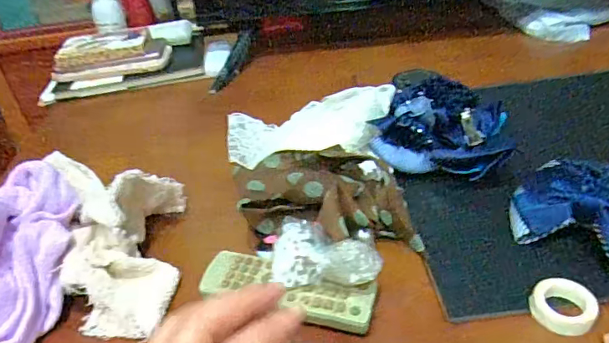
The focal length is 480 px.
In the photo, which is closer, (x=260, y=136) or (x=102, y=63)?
(x=260, y=136)

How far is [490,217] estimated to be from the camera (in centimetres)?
40.4

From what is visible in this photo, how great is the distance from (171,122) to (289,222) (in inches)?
15.65

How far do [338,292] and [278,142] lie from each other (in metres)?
0.209

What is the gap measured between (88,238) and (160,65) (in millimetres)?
390

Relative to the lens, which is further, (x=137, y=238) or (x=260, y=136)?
(x=260, y=136)

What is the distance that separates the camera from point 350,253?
311 millimetres

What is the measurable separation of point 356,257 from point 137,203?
0.594ft

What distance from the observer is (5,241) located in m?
0.336

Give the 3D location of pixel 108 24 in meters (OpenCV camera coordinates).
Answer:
(-0.325, -0.243, 0.798)

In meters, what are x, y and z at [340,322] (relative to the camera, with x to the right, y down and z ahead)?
(0.023, 0.097, 0.307)

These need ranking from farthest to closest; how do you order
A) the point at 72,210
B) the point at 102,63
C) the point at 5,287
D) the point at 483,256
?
the point at 102,63 → the point at 483,256 → the point at 72,210 → the point at 5,287

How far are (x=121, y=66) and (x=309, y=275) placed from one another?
485mm

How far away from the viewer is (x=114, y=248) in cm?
34.8

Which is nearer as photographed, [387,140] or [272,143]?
[387,140]

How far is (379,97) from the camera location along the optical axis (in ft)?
1.544

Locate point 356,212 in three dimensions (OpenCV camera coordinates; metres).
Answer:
(0.038, 0.029, 0.345)

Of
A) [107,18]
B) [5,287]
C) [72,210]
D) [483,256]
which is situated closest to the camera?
[5,287]

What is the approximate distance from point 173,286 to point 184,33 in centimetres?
49.2

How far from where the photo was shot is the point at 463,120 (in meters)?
0.461

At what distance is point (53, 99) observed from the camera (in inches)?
26.33

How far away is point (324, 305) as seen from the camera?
31.5 centimetres

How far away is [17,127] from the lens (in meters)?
0.902
